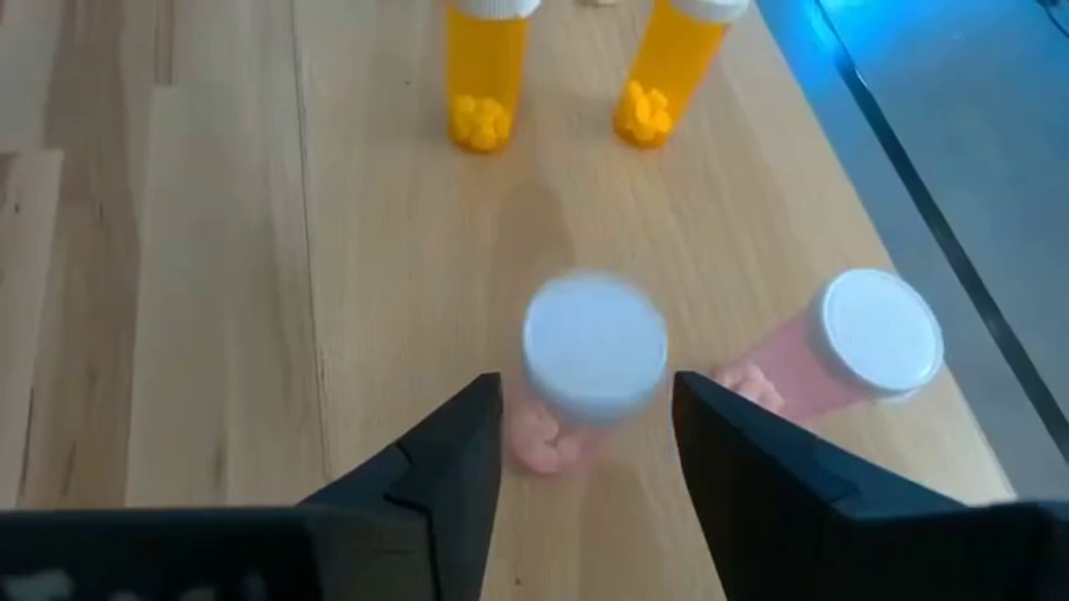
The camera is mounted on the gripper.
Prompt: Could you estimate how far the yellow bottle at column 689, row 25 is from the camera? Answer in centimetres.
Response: 15.2 centimetres

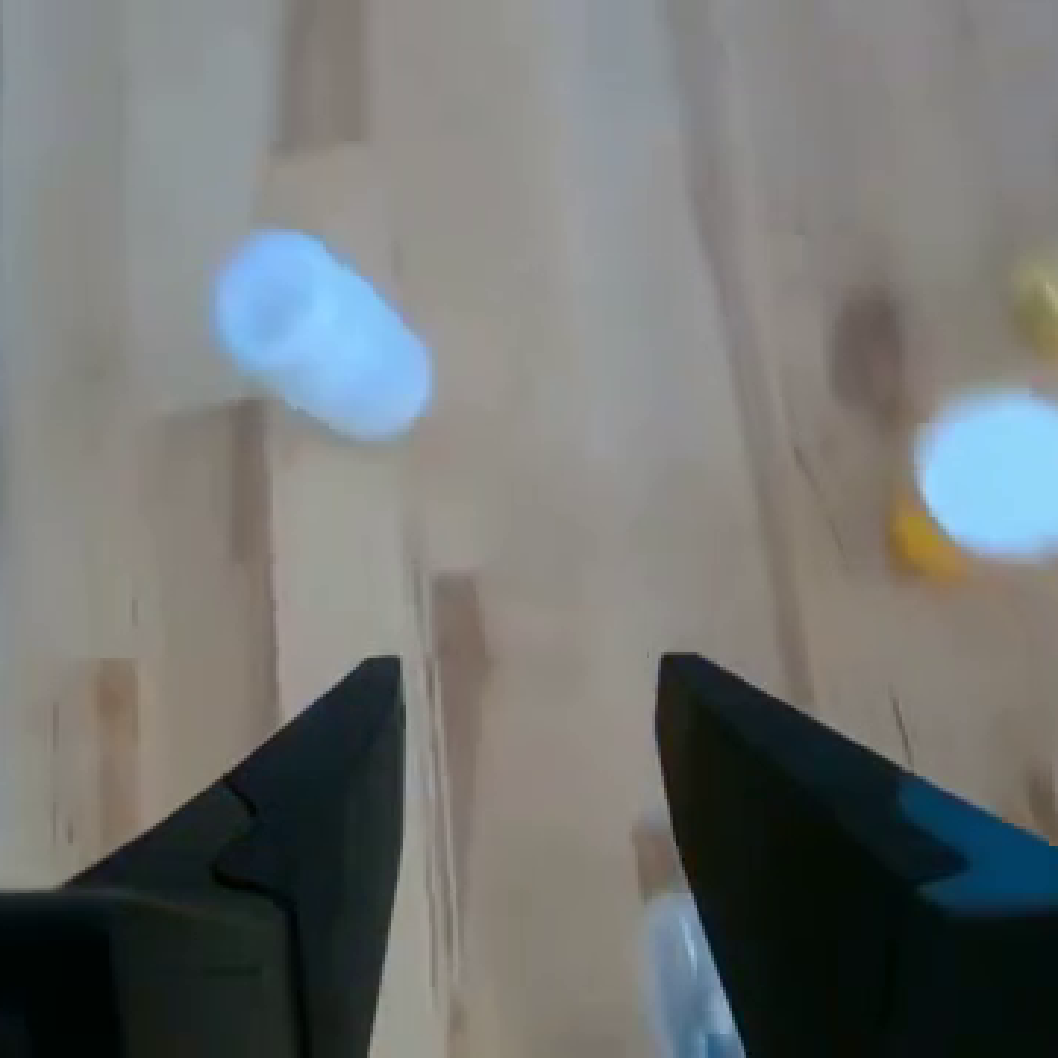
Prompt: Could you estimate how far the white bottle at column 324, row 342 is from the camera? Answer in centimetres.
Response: 19.8 centimetres

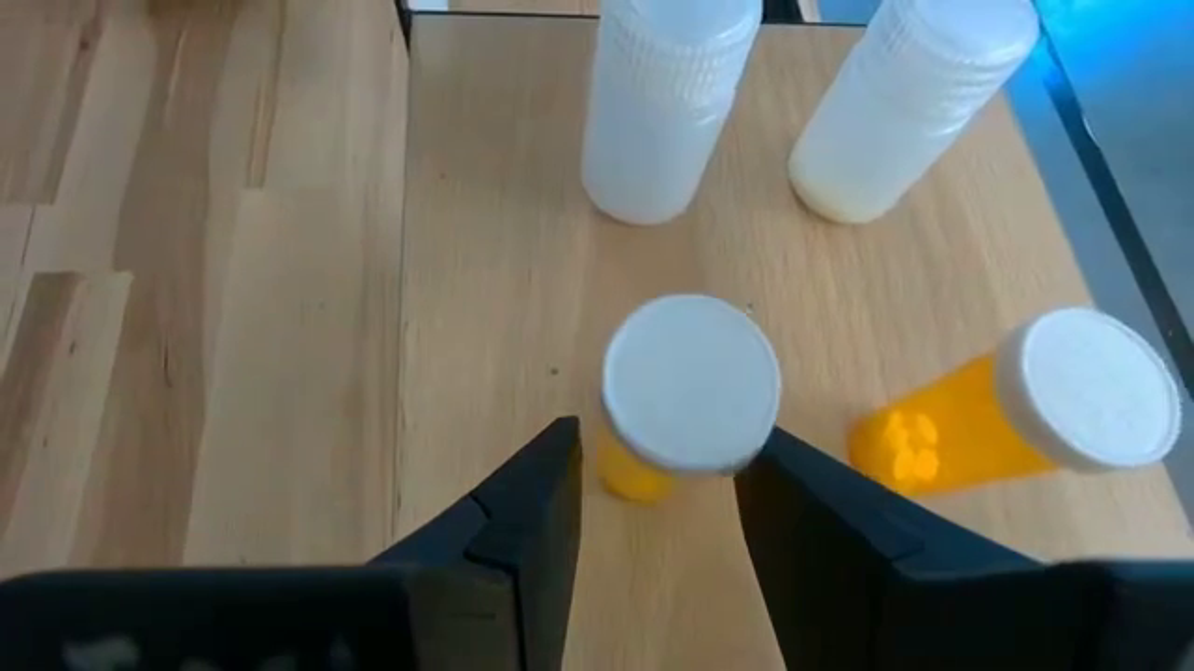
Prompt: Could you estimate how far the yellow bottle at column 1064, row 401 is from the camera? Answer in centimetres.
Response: 9.3 centimetres

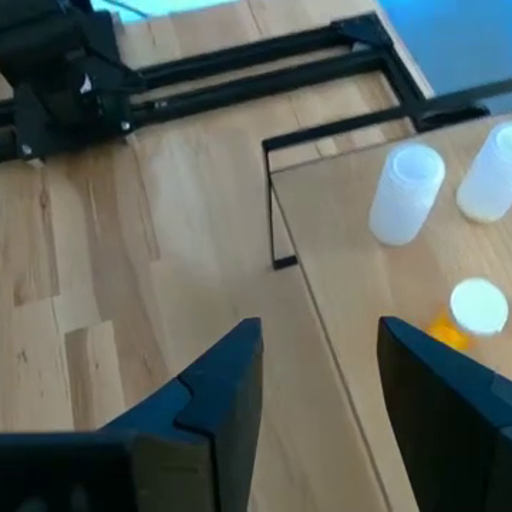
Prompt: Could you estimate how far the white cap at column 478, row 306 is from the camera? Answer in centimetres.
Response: 21.0 centimetres

